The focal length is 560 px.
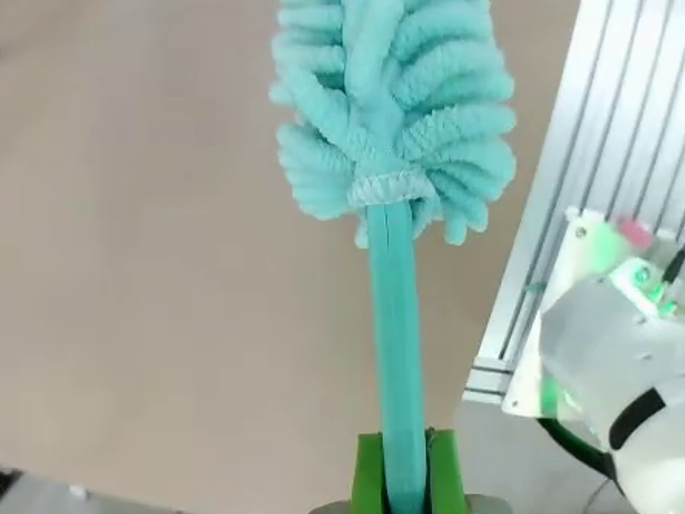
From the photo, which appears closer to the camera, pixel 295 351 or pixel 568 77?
pixel 295 351

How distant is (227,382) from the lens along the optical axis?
433 millimetres

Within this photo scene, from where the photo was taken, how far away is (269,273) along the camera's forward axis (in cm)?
39.6

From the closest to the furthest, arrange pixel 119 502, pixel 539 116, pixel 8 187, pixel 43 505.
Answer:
pixel 539 116 → pixel 8 187 → pixel 43 505 → pixel 119 502

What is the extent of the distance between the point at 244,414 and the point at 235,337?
2.93 inches

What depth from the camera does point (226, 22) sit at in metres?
0.330

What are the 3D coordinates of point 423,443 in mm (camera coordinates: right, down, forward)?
(18, 41, 118)

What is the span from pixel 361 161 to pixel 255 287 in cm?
29.7

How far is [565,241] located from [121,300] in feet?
1.322

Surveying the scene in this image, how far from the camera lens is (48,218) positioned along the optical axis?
383mm

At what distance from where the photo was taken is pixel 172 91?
348 millimetres

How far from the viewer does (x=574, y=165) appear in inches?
19.44

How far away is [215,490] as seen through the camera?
0.481 m

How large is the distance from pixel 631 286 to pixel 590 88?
19.2 centimetres

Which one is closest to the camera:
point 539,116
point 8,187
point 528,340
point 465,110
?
point 465,110

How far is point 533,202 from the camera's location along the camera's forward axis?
0.509 metres

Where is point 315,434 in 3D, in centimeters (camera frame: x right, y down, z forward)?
(-2.3, 14.7, 45.1)

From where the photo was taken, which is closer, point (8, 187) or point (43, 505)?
point (8, 187)

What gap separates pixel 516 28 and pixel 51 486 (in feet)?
6.573

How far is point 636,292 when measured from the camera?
1.574ft

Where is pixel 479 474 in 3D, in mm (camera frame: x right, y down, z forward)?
(412, 656, 1575)

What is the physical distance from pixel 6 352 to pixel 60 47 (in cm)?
26.7

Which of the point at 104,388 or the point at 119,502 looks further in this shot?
the point at 119,502
